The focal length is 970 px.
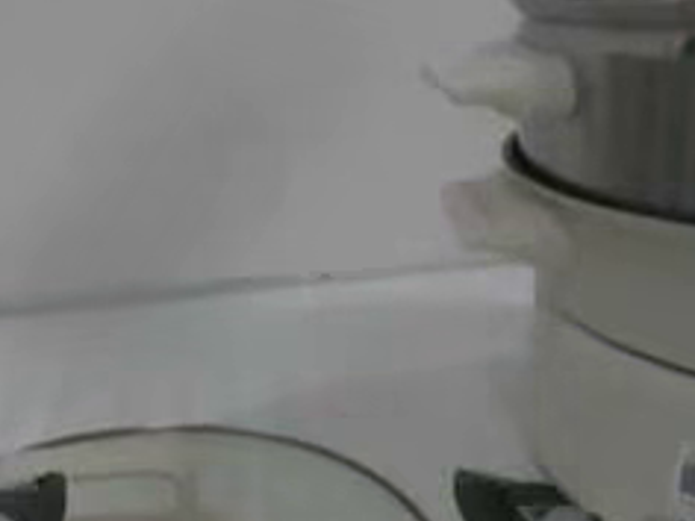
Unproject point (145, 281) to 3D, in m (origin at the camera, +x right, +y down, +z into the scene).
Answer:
(-0.155, 0.016, 0.722)

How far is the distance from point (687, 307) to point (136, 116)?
1.453 ft

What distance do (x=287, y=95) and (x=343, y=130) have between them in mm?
48

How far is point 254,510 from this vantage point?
1.457ft

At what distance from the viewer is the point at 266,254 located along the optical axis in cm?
72.8

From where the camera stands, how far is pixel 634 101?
344 mm

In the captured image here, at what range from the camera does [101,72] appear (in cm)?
67.0

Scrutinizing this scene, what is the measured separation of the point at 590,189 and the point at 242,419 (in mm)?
248

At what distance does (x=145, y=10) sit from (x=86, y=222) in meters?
0.160

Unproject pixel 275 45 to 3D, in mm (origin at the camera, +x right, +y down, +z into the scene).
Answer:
(-53, -151, 680)

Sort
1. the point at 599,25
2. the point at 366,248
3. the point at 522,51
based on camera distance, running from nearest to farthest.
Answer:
the point at 599,25, the point at 522,51, the point at 366,248

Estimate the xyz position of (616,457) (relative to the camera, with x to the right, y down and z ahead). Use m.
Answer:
(0.102, 0.077, 0.393)

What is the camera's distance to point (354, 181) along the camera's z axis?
0.720 m

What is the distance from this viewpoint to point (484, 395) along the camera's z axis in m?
0.553

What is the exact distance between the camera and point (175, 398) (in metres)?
0.564

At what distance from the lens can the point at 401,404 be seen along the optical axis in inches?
21.46

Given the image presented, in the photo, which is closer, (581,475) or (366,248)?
(581,475)

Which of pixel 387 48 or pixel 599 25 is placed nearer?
pixel 599 25

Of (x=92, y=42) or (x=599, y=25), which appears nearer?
(x=599, y=25)

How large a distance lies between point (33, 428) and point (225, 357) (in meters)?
0.134

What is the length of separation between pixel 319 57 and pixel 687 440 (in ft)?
1.345

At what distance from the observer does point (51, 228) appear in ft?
2.294

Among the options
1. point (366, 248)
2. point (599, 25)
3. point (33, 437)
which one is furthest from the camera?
point (366, 248)
